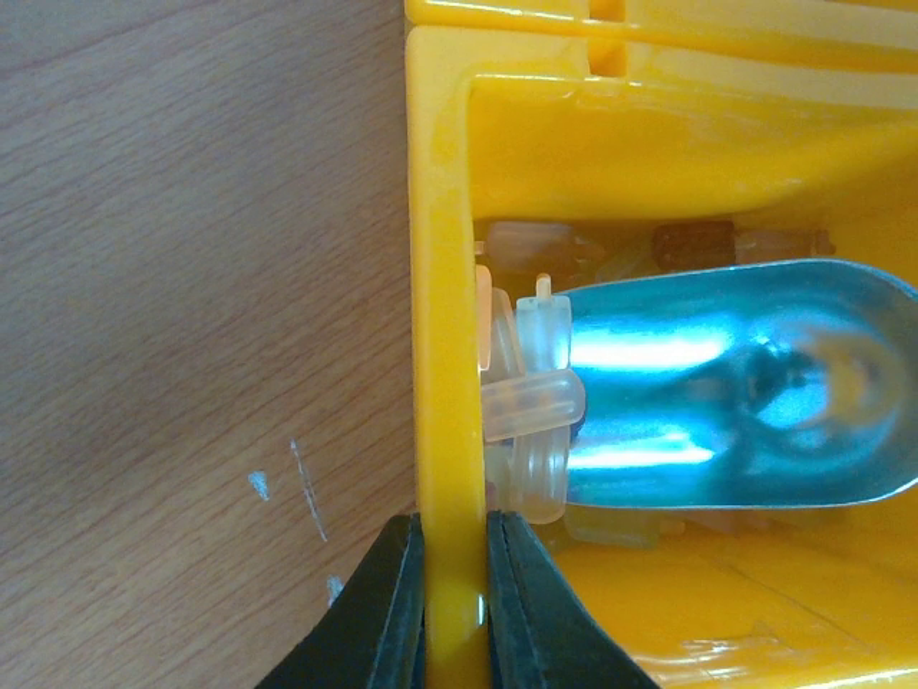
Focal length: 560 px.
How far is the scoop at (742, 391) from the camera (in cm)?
14.5
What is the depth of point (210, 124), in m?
0.159
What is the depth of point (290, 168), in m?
0.162
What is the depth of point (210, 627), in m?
0.147
